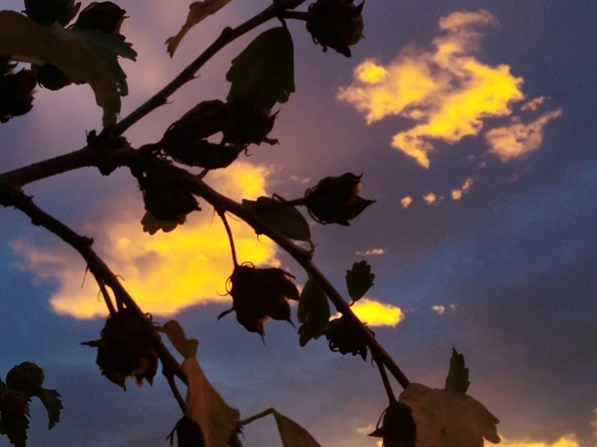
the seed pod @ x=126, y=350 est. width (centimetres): 1.8
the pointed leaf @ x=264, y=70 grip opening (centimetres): 2.2
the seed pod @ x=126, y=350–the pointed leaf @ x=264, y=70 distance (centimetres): 11.3
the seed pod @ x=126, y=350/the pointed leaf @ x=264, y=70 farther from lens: pointed leaf
